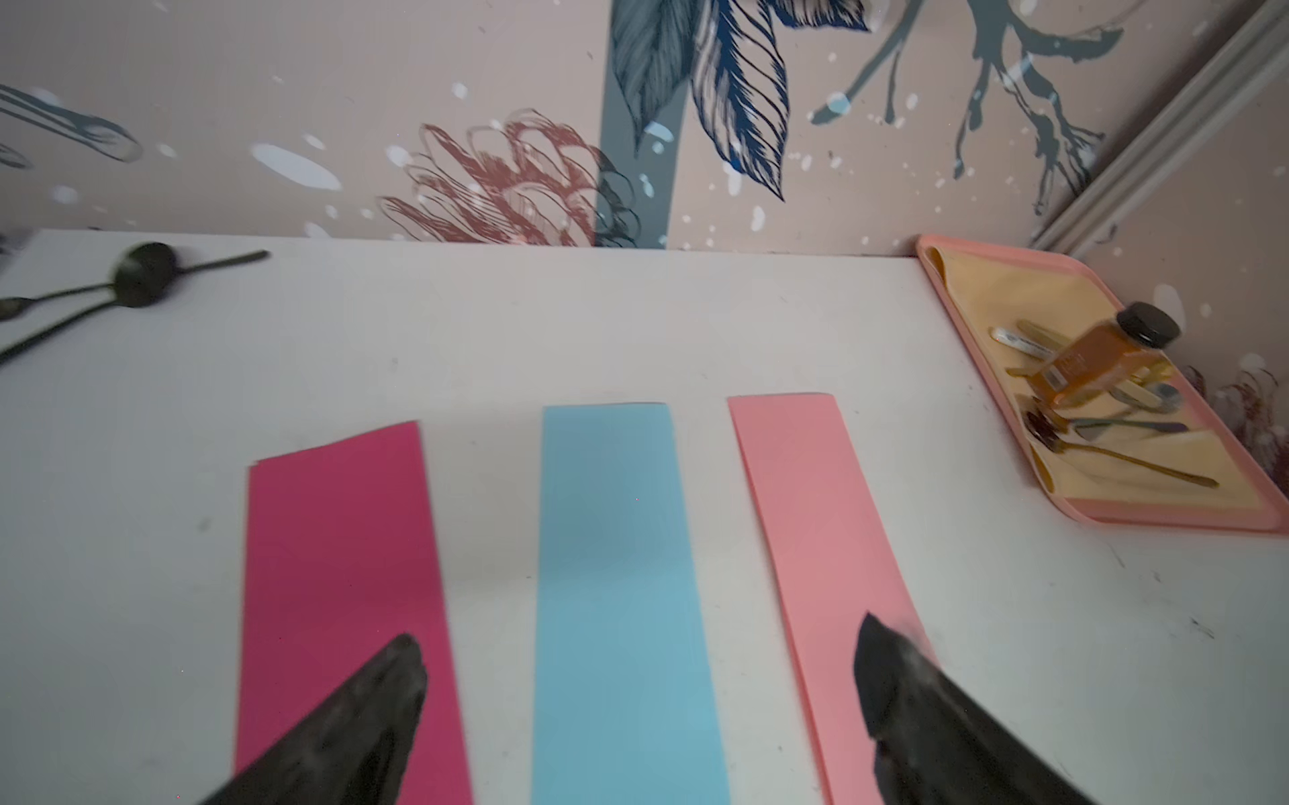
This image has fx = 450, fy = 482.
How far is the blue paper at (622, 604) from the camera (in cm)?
29.4
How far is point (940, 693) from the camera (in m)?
0.075
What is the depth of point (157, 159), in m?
0.389
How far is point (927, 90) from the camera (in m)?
0.487
